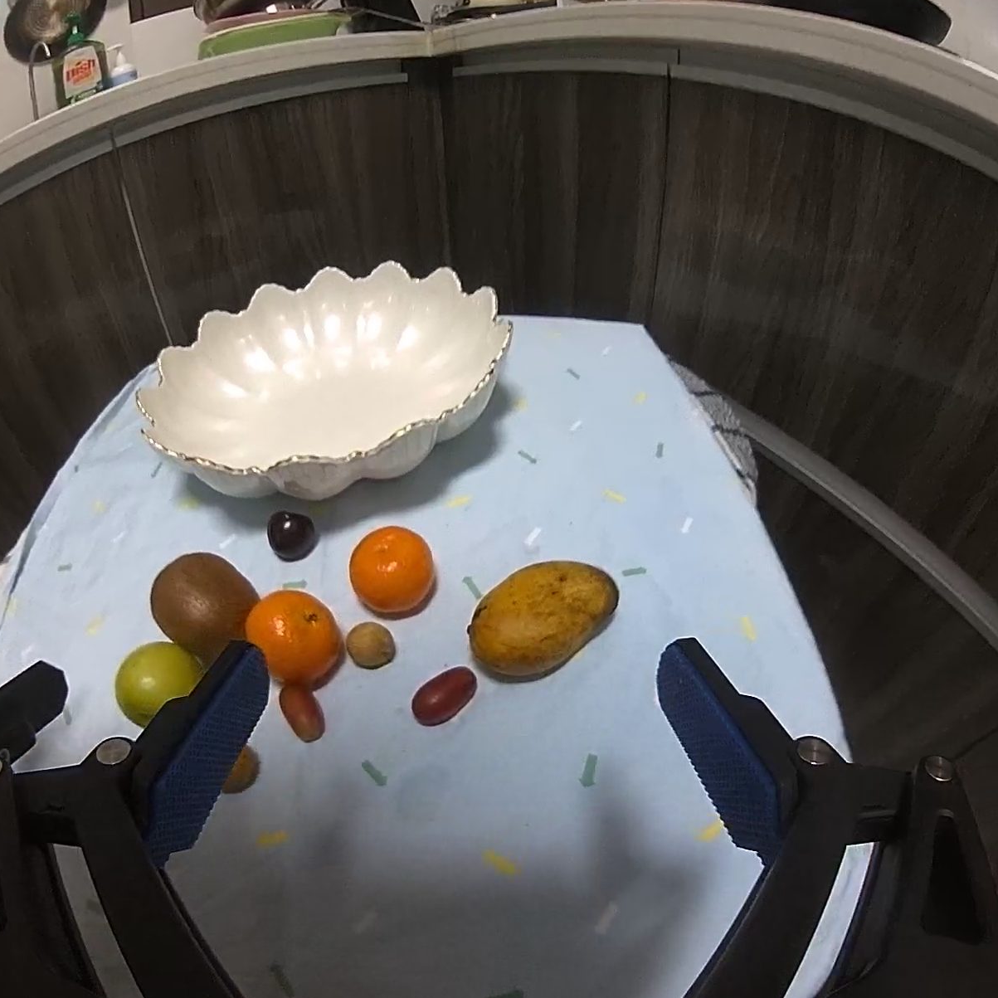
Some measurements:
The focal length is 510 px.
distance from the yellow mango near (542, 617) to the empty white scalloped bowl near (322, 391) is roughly 11.4 inches
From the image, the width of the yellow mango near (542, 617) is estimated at 1.9 inches.
